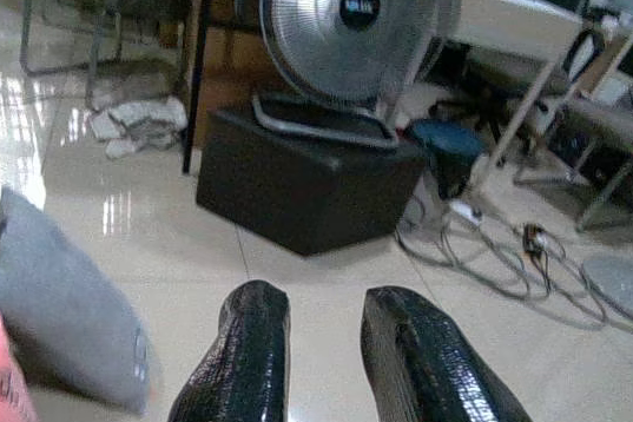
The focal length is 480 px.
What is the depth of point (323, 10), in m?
1.040
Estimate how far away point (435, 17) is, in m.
1.058
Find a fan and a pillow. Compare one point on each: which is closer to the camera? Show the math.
Fan: pixel (347, 46), depth ≈ 106.9 cm
Pillow: pixel (74, 328), depth ≈ 71.3 cm
Compare the depths: 71.3 < 106.9
Closer to the camera: pillow
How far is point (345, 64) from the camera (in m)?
1.087
